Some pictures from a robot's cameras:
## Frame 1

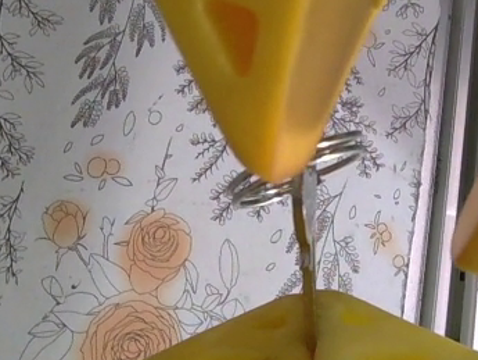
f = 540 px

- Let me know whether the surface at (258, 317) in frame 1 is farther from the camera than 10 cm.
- No
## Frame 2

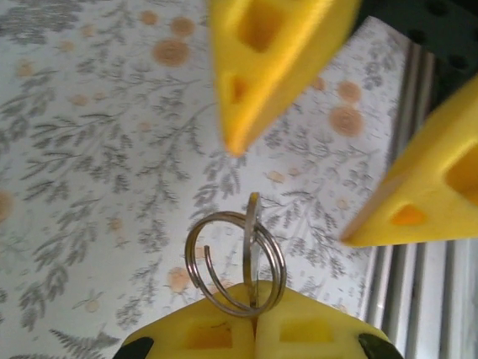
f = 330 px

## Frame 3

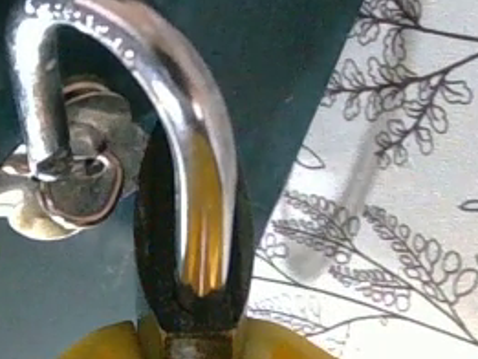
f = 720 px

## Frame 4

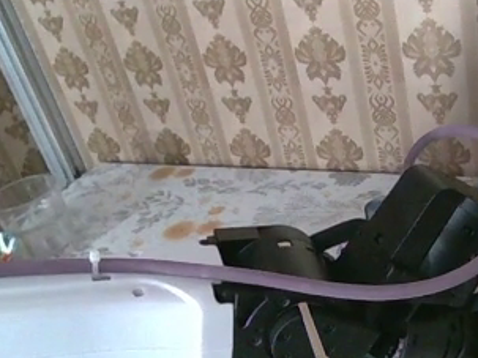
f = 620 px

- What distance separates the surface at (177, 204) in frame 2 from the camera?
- That's 28.9 cm.
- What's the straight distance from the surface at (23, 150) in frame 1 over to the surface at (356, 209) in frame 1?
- Around 14.7 cm.
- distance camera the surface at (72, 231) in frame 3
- The camera is 8.8 cm from the surface at (72, 231) in frame 3.
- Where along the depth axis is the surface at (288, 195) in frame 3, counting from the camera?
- 12.1 cm from the camera.
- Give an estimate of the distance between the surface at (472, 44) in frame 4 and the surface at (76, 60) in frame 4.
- About 59.8 cm apart.
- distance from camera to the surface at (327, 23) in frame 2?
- 7.9 cm or so.
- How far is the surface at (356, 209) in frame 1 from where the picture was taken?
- I'd estimate 24.7 cm.
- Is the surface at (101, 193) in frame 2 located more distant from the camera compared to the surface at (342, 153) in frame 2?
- No
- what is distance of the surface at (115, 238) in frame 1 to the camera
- Estimated at 23.6 cm.
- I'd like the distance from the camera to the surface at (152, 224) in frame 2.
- Around 27.9 cm.
